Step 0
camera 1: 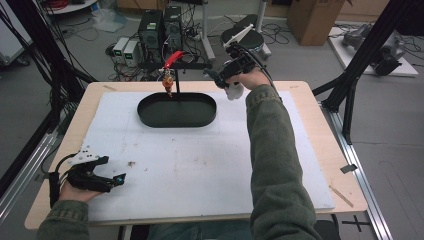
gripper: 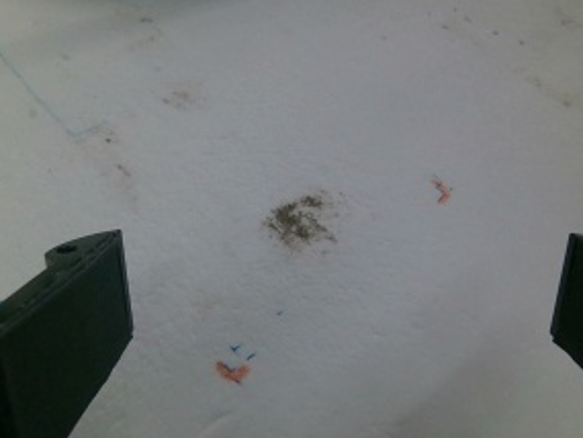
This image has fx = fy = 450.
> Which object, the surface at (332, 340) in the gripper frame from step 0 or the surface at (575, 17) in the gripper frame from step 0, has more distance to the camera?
surface at (575, 17) in the gripper frame from step 0
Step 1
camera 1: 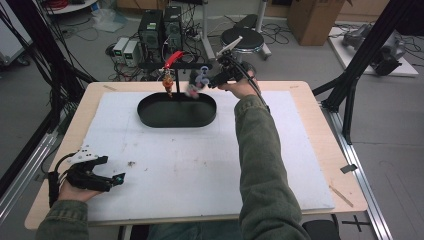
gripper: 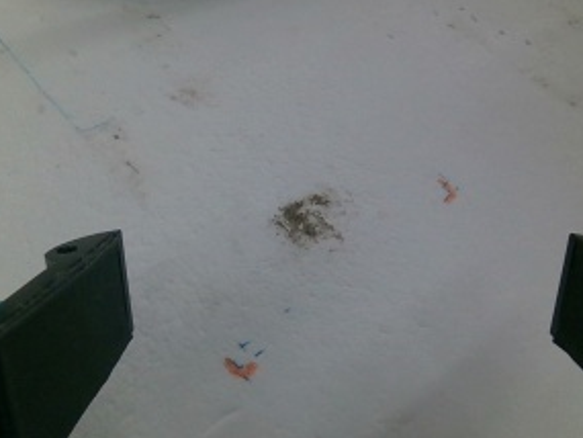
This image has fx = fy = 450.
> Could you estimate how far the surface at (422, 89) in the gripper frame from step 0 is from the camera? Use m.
0.198
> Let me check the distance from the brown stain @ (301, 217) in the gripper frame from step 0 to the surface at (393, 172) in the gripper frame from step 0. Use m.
0.042
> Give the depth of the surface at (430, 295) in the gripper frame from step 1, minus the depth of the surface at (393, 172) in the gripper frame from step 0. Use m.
-0.027
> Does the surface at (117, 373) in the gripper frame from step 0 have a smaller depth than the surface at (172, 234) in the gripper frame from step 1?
Yep
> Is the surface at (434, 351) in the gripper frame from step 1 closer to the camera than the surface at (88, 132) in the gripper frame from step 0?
Yep
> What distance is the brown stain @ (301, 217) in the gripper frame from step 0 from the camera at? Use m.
0.152
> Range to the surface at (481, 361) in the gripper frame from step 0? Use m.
0.130
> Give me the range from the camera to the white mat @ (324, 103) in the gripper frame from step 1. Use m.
0.185
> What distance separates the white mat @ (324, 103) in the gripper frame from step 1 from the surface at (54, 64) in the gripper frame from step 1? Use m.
0.111
